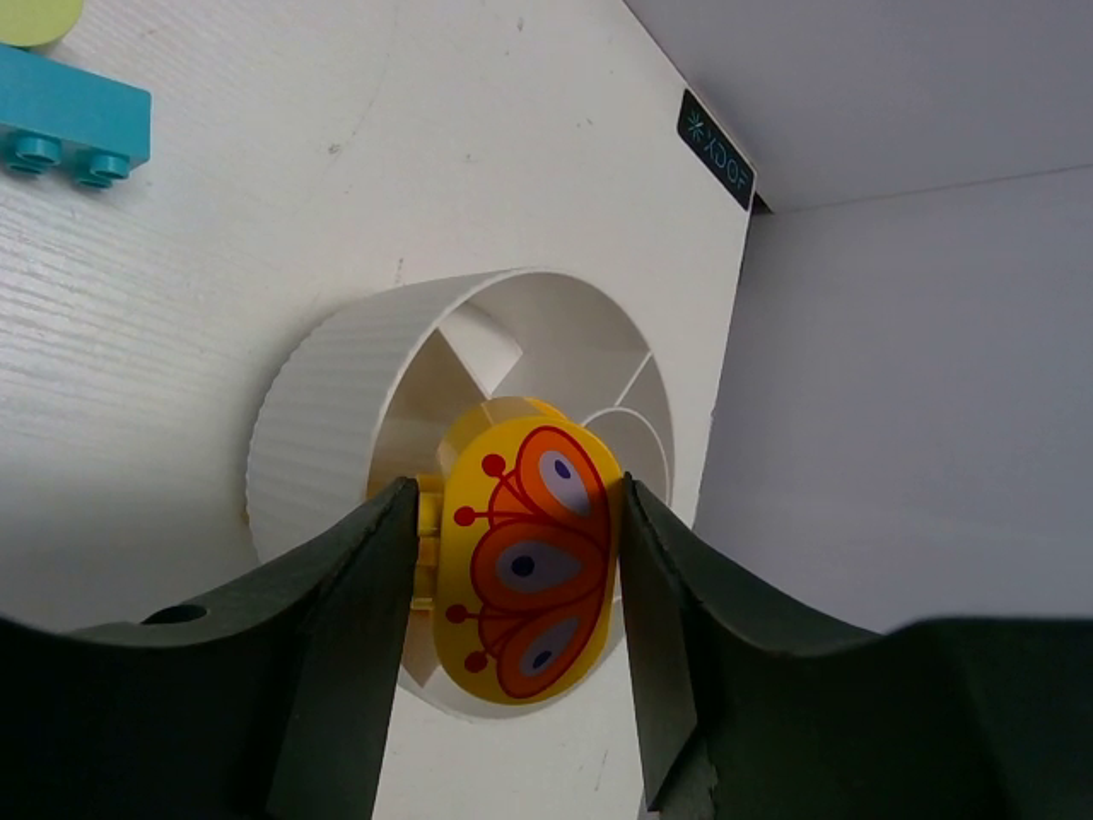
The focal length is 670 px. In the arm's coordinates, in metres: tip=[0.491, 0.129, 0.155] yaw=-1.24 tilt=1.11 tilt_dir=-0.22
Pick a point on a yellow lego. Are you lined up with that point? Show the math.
Yellow lego: pixel (521, 566)
Where the gripper would land if it went straight down: (518, 494)
Error right in the image ≈ -0.009 m
Error up in the image ≈ -0.013 m
Image right, in the arm's axes = (cos(yaw), sin(yaw)) = (cos(-1.24), sin(-1.24)) = (0.325, -0.946)
Image up, in the arm's axes = (-sin(yaw), cos(yaw)) = (0.946, 0.325)
Move = error right × image right + error up × image up = -0.009 × (0.325, -0.946) + (-0.013) × (0.946, 0.325) = (-0.015, 0.004) m
New position = tip + move = (0.491, 0.129) + (-0.015, 0.004) = (0.476, 0.133) m
Length of the move = √((-0.015)² + 0.004²) = 0.016 m
Lined up (within 0.02 m)? 0.016 < 0.02, so yes
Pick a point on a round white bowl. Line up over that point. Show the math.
Round white bowl: pixel (325, 427)
Where the gripper would land if it went straight down: (518, 494)
Error right in the image ≈ -0.012 m
Error up in the image ≈ 0.014 m
Image right, in the arm's axes = (cos(yaw), sin(yaw)) = (cos(-1.24), sin(-1.24)) = (0.325, -0.946)
Image up, in the arm's axes = (-sin(yaw), cos(yaw)) = (0.946, 0.325)
Move = error right × image right + error up × image up = -0.012 × (0.325, -0.946) + 0.014 × (0.946, 0.325) = (0.009, 0.016) m
New position = tip + move = (0.491, 0.129) + (0.009, 0.016) = (0.500, 0.145) m
Length of the move = √(0.009² + 0.016²) = 0.018 m
Lined up already (within 0.02 m)? 0.018 < 0.02, so yes
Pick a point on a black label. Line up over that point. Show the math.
Black label: pixel (718, 163)
Where the gripper would land if it went straight down: (518, 494)
Error right in the image ≈ 0.325 m
Error up in the image ≈ 0.195 m
Image right, in the arm's axes = (cos(yaw), sin(yaw)) = (cos(-1.24), sin(-1.24)) = (0.325, -0.946)
Image up, in the arm's axes = (-sin(yaw), cos(yaw)) = (0.946, 0.325)
Move = error right × image right + error up × image up = 0.325 × (0.325, -0.946) + 0.195 × (0.946, 0.325) = (0.290, -0.244) m
New position = tip + move = (0.491, 0.129) + (0.290, -0.244) = (0.781, -0.115) m
Length of the move = √(0.290² + (-0.244)²) = 0.379 m
Lined up already (within 0.02 m)? 0.379 ≥ 0.02, so no
